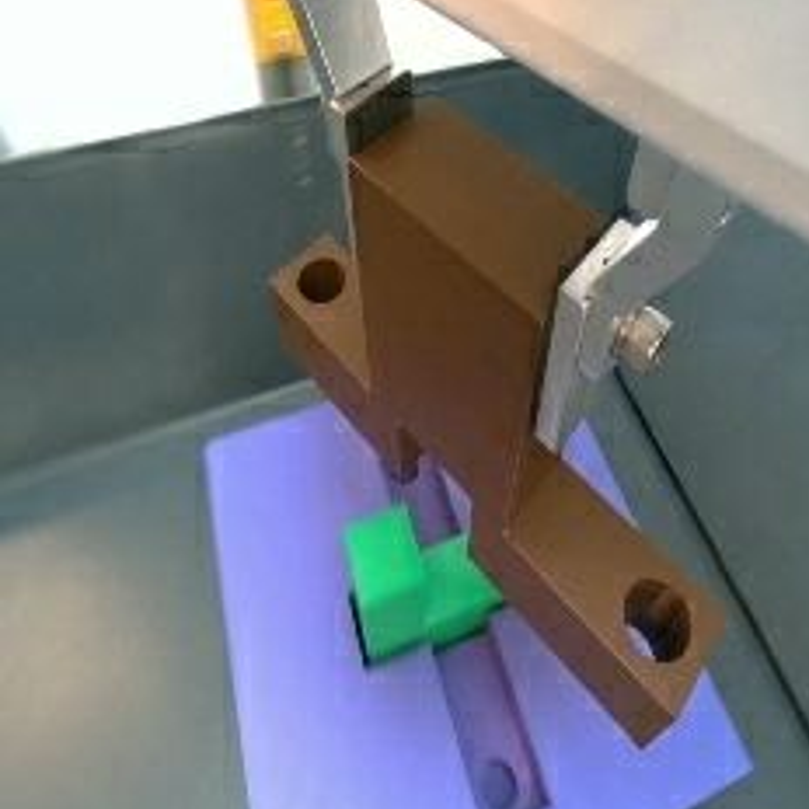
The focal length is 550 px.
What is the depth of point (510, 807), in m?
0.270
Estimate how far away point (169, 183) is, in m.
0.324
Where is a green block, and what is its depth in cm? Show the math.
Location: (381, 552)
Edge pixels: (357, 589), (422, 578)
Size in pixels = sqrt((422 - 357)^2 + (589 - 578)^2) = 66 px
True size ≈ 2.9 cm
Depth = focal length * true size / size in pixels = 550 * 2.9 / 66 = 24.2 cm
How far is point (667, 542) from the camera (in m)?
0.375
